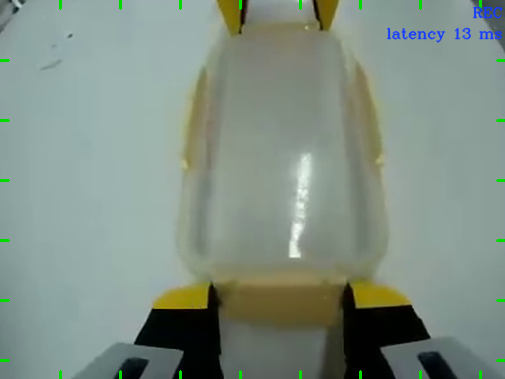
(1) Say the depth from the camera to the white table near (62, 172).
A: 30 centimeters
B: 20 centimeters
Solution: B
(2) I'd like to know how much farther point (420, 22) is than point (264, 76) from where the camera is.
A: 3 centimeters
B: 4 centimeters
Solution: A
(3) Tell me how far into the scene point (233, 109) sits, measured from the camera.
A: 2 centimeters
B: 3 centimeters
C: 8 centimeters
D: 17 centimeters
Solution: D
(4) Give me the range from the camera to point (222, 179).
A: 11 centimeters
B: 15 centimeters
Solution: B
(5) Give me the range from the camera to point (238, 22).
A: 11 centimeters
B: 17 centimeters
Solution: B
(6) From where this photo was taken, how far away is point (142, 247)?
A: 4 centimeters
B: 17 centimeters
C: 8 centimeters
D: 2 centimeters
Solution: B
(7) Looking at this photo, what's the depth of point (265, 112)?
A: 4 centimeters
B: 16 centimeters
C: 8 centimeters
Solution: B
